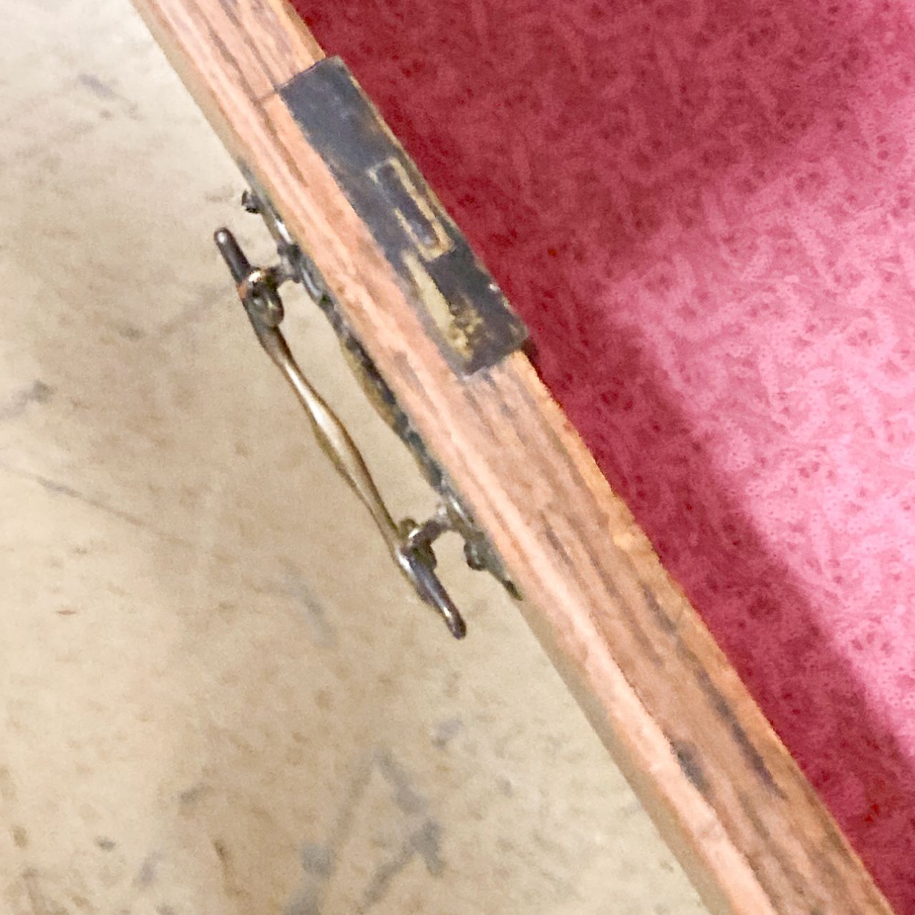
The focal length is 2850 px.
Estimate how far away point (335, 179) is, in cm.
47.8
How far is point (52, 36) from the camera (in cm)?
89.4
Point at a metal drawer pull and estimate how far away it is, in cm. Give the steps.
Position in the image: (336, 435)
Edges: (251, 191), (467, 628)
Apparent size = √((467 − 251)² + (628 − 191)²) = 487 px
Actual size ≈ 10.2 cm
Distance = focal length × actual size / apparent size = 2850 × 10.2 / 487 = 59.7 cm
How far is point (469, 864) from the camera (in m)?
0.83
